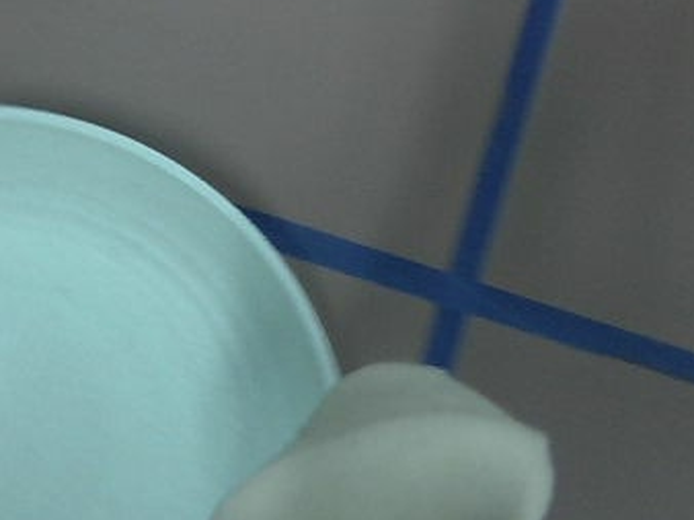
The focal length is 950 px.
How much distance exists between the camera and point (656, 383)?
0.30 m

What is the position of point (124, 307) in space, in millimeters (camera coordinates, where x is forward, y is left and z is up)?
(265, 63, -13)

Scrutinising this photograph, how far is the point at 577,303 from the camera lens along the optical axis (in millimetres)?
297

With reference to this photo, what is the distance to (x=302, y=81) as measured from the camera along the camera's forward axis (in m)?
0.28

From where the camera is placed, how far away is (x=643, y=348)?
0.986 ft

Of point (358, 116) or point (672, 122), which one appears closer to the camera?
point (358, 116)

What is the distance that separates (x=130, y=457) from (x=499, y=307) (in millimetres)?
117

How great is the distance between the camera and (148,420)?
0.27 metres

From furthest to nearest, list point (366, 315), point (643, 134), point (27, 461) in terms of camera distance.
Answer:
point (643, 134) → point (366, 315) → point (27, 461)

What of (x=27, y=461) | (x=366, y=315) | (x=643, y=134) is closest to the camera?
(x=27, y=461)

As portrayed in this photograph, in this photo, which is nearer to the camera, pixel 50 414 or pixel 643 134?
pixel 50 414

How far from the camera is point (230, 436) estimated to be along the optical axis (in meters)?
0.27

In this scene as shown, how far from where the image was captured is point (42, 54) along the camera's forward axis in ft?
0.87

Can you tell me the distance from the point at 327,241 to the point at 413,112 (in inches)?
1.88

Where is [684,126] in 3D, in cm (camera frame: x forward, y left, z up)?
(30.6, -10.7, 4.3)

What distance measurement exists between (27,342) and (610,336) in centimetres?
17.3

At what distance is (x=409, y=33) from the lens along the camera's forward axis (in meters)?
0.29

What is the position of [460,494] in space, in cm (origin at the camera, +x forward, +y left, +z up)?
(13.9, -1.6, -3.3)

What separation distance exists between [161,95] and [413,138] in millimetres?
77

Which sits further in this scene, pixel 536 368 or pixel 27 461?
pixel 536 368

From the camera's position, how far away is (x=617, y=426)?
29.8 cm

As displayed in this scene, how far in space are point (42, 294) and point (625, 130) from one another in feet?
0.60

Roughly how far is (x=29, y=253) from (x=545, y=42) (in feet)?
0.55
